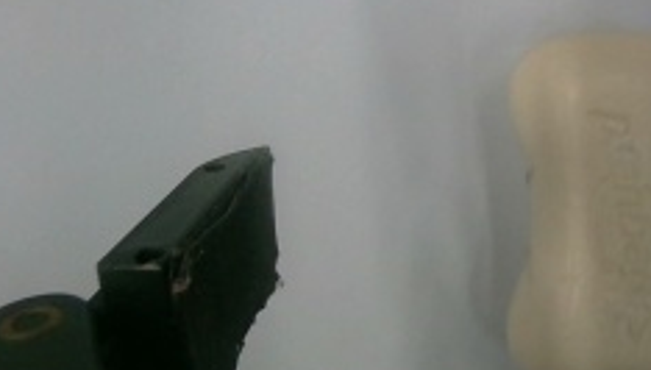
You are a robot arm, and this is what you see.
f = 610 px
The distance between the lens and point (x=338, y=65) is 173 mm.
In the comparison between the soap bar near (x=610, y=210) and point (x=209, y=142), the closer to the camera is the soap bar near (x=610, y=210).
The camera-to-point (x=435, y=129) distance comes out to 171 mm.
